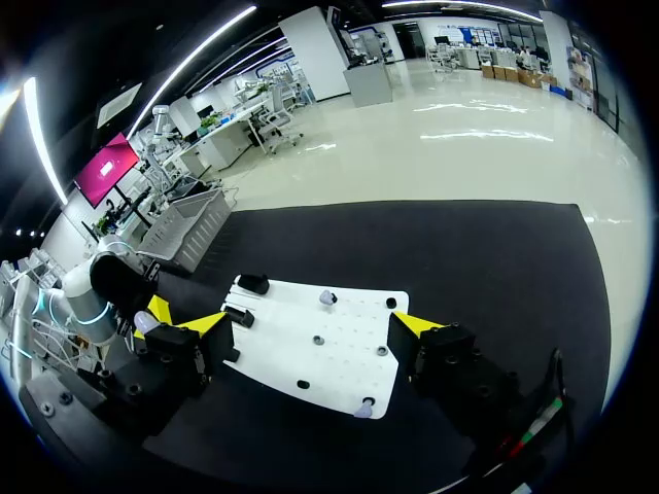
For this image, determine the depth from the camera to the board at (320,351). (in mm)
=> about 243 mm
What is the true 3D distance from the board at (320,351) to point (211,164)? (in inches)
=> about 167 in
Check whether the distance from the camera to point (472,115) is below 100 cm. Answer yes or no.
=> no
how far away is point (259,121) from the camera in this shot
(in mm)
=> about 3096 mm
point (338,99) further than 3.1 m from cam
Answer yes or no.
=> yes
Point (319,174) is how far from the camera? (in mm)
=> about 2134 mm
